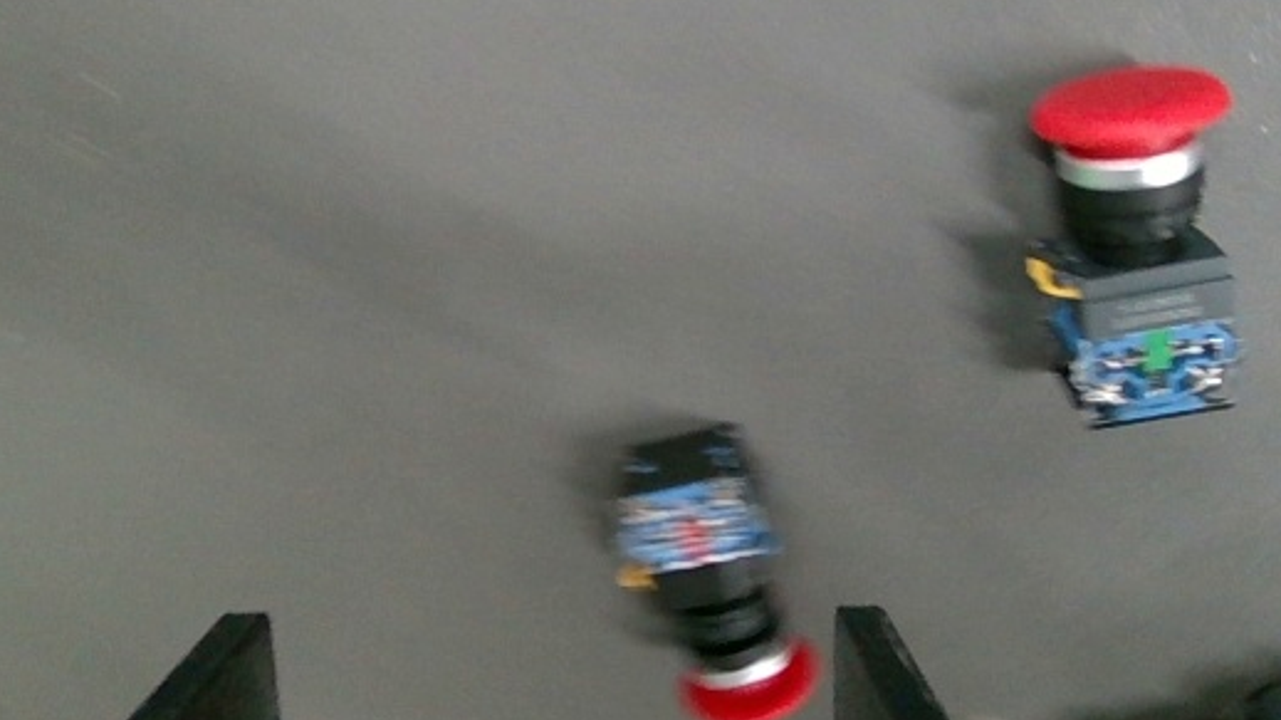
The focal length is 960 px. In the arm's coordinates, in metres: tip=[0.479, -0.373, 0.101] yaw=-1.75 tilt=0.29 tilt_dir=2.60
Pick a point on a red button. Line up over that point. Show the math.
Red button: at (1141, 112)
Spot straight below the gripper: (621, 397)
Offset right in the image: about 0.112 m
Offset up in the image: about 0.084 m
Image right, in the arm's axes = (cos(yaw), sin(yaw)) = (cos(-1.75), sin(-1.75)) = (-0.178, -0.984)
Image up, in the arm's axes = (-sin(yaw), cos(yaw)) = (0.984, -0.178)
Move = offset right * image right + offset up * image up = 0.112 * (-0.178, -0.984) + 0.084 * (0.984, -0.178) = (0.063, -0.125) m
Goal = tip + move = (0.479, -0.373) + (0.063, -0.125) = (0.542, -0.498) m
Length of the move = sqrt(0.063^2 + (-0.125)^2) = 0.140 m
Already lined up (within 0.02 m)? 0.140 >= 0.02, so no
